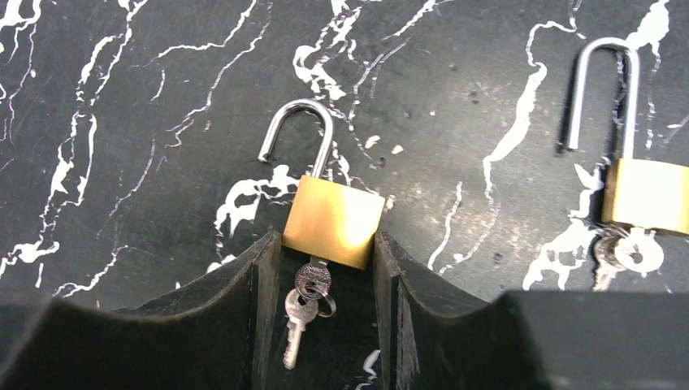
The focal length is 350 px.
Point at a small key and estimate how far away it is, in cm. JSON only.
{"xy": [312, 276], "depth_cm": 14.9}
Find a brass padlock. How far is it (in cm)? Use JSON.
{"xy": [647, 184], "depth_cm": 13.5}
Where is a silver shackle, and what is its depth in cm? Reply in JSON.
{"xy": [300, 105], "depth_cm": 16.0}
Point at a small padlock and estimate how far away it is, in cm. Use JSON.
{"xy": [335, 211], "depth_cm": 14.3}
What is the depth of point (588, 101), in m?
0.150
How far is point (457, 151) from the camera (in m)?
0.153
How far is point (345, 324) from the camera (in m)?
0.152
